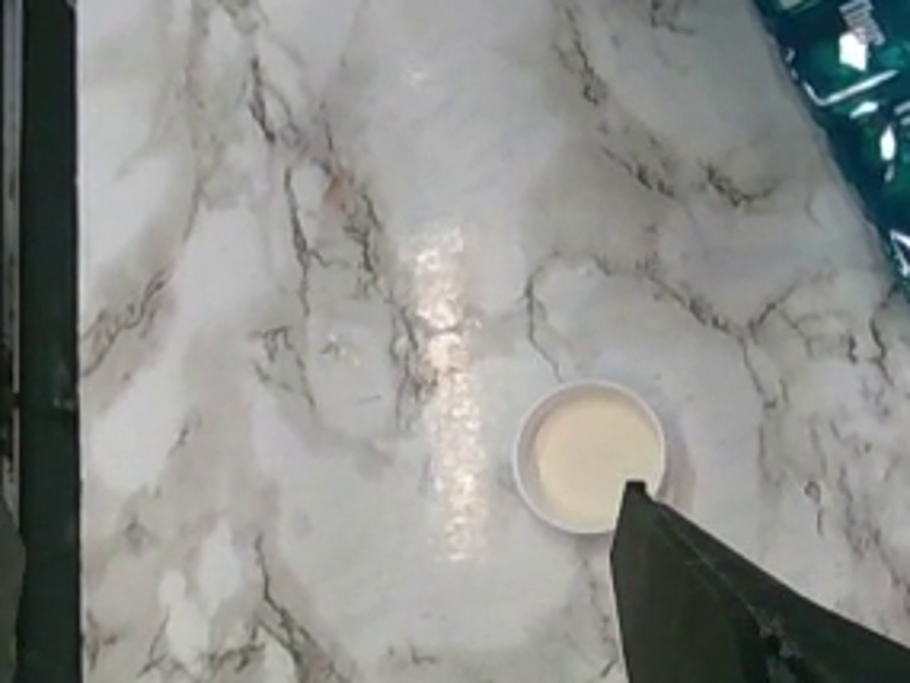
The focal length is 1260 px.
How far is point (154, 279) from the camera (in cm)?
39.5
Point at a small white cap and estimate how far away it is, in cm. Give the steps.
Position in the image: (589, 457)
Edge pixels: (532, 508), (644, 404)
Size in pixels = sqrt((644 - 532)^2 + (508 - 404)^2) = 153 px
Actual size ≈ 4.1 cm
Distance from the camera = focal length * actual size / size in pixels = 1260 * 4.1 / 153 = 33.8 cm
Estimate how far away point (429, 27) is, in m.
0.378
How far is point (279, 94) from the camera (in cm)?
39.2
